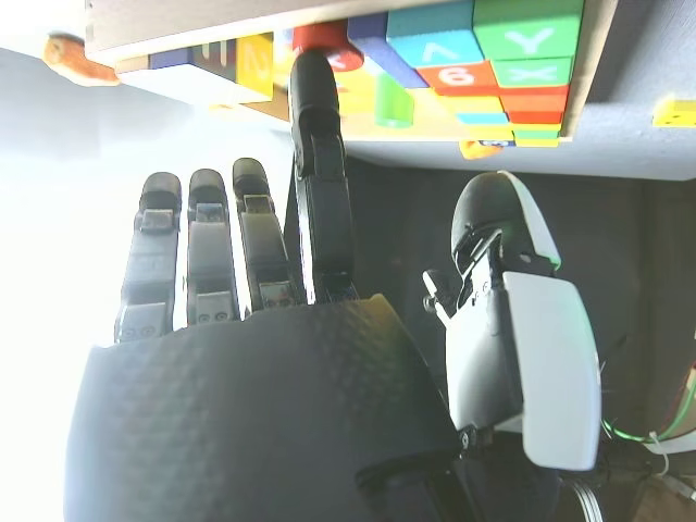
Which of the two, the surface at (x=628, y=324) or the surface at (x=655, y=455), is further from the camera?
The more distant is the surface at (x=628, y=324).
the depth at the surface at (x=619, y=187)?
That's 68.7 cm.
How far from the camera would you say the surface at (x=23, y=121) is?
It's about 33.7 cm away.
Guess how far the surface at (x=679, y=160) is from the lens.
Somewhere near 44.8 cm.
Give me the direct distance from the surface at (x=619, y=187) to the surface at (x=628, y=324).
It's about 29.3 cm.
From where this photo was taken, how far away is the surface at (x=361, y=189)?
I'd estimate 82.2 cm.
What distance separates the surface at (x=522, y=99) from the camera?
I'd estimate 17.1 cm.
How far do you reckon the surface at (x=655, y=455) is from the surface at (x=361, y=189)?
Around 69.0 cm.
